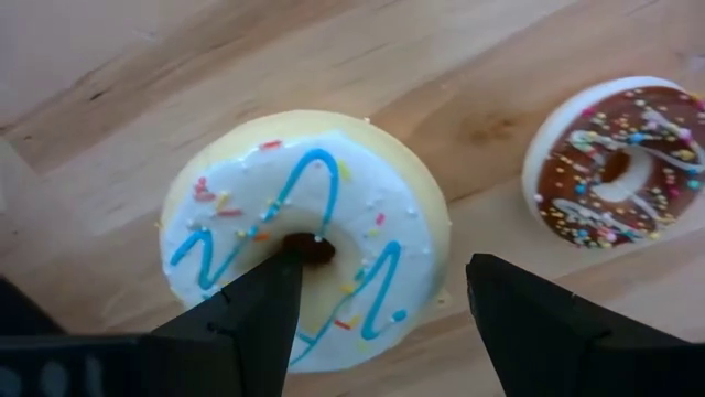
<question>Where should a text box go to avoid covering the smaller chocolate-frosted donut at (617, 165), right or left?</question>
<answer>left</answer>
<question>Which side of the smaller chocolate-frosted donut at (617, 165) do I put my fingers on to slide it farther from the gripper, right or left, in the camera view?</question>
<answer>left</answer>
